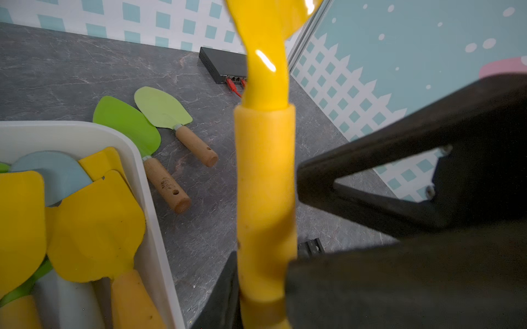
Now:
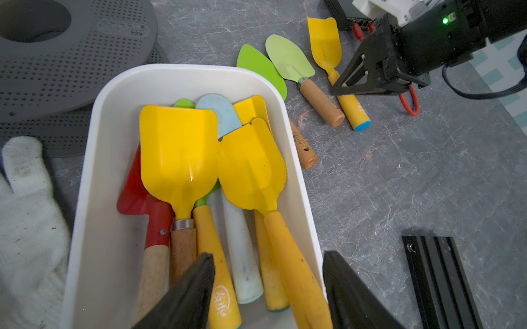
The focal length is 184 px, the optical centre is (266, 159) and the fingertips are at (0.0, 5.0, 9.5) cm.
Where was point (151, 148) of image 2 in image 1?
out of view
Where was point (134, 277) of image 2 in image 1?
out of view
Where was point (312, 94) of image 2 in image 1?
[186, 140]
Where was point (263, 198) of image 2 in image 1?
[116, 260]
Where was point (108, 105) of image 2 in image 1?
out of view
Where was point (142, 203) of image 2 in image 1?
out of view
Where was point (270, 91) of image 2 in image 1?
[122, 142]
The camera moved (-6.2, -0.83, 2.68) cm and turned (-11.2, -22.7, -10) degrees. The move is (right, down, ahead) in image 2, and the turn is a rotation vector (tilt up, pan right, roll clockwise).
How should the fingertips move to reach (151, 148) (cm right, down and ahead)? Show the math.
In image 1: out of view, so can't triangulate
Depth by eye ≈ 16.4 cm
Right of the camera = (x − centre x) × depth / focal length = (151 − 266) × 16.4 / 184 = -10.2 cm
Down from the camera = (y − centre y) × depth / focal length = (148 − 159) × 16.4 / 184 = -1.0 cm
From the fingertips = (right, down, depth) − fingertips = (-10.2, -1.0, 16.4) − (0.0, 5.0, 9.5) = (-10.2, -6.0, 6.9) cm
Between the fingers? no
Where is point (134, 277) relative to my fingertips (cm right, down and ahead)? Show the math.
In image 1: out of view, so can't triangulate
Depth by eye ≈ 16.0 cm
Right of the camera ≈ -11.5 cm
Down from the camera ≈ 9.6 cm
From the fingertips = (right, down, depth) − fingertips = (-11.5, 9.6, 16.0) − (0.0, 5.0, 9.5) = (-11.5, 4.6, 6.5) cm
Between the fingers? no
